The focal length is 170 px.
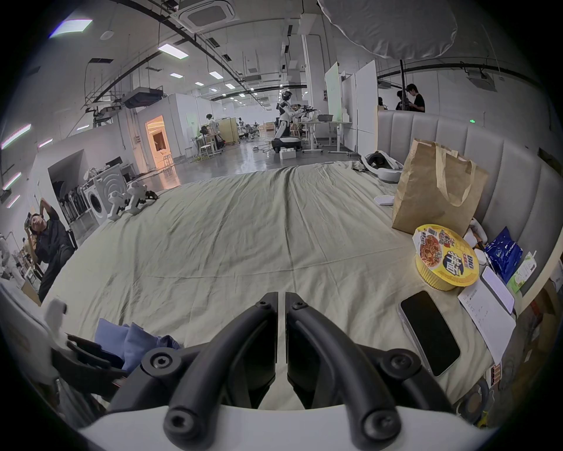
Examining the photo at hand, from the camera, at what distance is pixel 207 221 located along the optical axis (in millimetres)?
533

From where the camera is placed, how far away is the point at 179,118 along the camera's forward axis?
4.88 metres

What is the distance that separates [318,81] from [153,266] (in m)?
6.23

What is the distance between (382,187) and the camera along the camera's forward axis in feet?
2.00

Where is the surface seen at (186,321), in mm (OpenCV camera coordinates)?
(-177, 178, 245)

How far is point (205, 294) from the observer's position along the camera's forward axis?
29.7 centimetres

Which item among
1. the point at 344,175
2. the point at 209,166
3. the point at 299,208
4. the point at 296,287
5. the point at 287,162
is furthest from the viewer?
the point at 209,166

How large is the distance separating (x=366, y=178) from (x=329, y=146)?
402.0 cm

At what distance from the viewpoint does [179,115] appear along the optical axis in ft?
15.88

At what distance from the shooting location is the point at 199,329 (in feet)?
0.77

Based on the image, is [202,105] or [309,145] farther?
[202,105]

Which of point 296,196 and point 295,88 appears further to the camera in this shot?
point 295,88

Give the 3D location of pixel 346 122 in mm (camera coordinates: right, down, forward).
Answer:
(1378, -2199, 2960)

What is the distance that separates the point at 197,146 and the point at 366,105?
586.0 centimetres

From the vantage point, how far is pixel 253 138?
603.2cm

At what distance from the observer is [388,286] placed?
27.1cm

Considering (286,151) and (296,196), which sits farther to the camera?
(286,151)

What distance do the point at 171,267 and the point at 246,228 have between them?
0.24m

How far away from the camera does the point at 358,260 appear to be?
33.7cm

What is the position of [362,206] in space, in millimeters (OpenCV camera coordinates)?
(267, -62, 508)

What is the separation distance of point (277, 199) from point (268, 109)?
6817 millimetres

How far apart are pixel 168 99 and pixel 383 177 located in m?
7.83

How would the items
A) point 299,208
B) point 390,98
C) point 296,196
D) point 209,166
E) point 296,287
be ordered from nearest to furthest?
point 296,287
point 299,208
point 296,196
point 209,166
point 390,98
